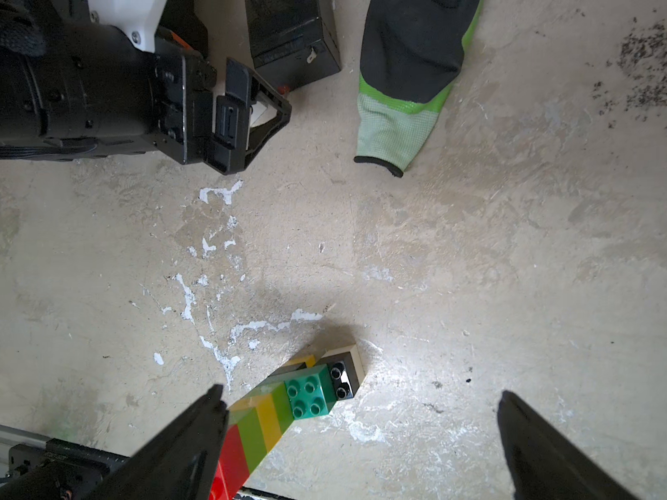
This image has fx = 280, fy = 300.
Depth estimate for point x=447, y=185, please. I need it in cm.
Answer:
Approximately 24.4 centimetres
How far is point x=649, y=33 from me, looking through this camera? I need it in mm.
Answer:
Approximately 190 millimetres
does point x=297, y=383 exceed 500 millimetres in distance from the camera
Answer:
No
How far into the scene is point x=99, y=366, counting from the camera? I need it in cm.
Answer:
Approximately 40.9 centimetres
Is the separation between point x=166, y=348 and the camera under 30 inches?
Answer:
Yes
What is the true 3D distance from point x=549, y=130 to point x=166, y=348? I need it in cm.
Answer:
Approximately 45.7 centimetres
